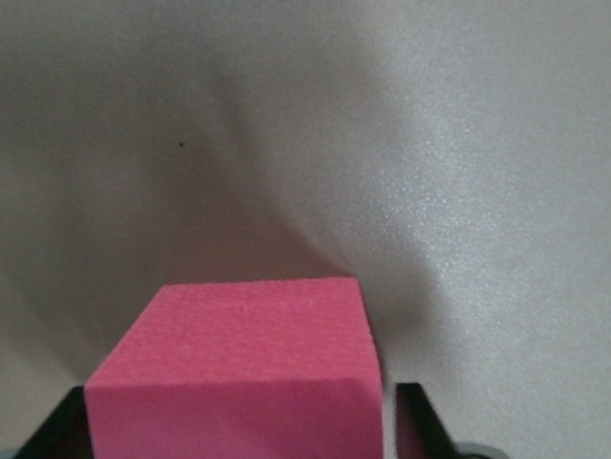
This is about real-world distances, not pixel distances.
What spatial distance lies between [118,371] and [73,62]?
0.290 ft

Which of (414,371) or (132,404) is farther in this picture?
(414,371)

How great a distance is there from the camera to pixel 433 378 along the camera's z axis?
165 millimetres

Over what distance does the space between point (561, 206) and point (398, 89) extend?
0.058 metres

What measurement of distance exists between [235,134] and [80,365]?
0.086m

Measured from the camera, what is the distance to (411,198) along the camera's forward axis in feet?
0.504

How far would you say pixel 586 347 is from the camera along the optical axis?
0.536ft

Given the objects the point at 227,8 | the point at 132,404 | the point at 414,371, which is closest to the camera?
the point at 132,404

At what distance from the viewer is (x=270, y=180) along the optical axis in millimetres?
152

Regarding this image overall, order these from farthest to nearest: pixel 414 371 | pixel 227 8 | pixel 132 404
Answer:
pixel 414 371
pixel 227 8
pixel 132 404

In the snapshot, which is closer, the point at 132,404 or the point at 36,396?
the point at 132,404

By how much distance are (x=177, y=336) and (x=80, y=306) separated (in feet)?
0.177

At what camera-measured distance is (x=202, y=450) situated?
104 mm

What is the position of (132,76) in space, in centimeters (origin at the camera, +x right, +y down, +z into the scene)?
(-4.9, -4.3, 14.6)

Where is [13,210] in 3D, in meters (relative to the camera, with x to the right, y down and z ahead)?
(-0.086, -0.006, 0.154)

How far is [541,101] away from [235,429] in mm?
116

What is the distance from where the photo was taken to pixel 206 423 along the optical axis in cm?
10.3

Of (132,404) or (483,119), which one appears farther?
(483,119)

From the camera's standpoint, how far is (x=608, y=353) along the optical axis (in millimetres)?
164

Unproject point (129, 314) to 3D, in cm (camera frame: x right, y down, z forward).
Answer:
(-5.3, 2.5, 16.1)

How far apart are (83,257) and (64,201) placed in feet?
0.058

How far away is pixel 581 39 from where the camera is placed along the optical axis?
0.145m

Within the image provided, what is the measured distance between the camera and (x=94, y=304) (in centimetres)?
16.0
